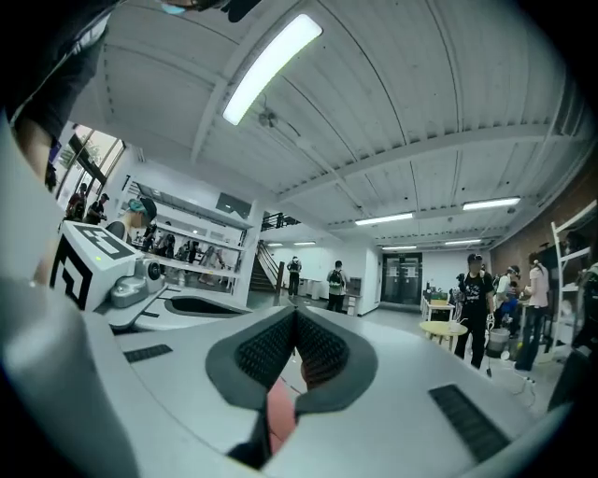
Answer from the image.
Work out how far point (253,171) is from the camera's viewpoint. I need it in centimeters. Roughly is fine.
254 cm.
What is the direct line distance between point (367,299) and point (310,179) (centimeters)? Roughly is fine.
439 cm.
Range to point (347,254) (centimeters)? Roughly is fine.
492 cm.
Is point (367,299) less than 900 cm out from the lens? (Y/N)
Y.
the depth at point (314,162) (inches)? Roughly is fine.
84 in.
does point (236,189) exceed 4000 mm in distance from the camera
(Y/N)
N.
